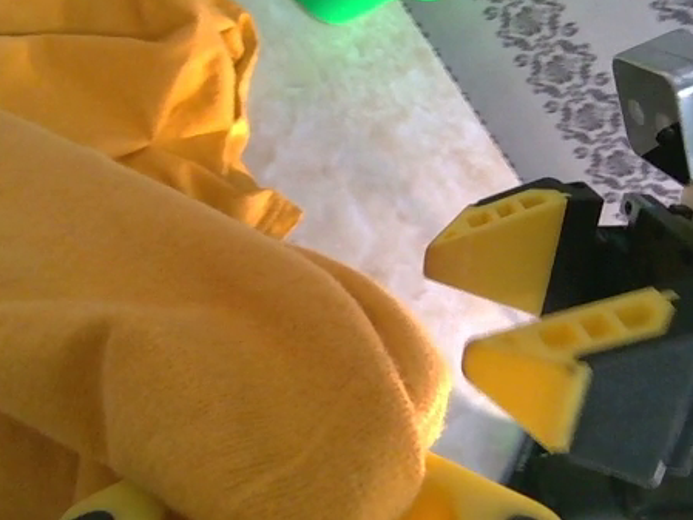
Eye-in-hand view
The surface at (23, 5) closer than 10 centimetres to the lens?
nope

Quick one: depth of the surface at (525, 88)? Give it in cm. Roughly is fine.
66

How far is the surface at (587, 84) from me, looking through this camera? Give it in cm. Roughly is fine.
63

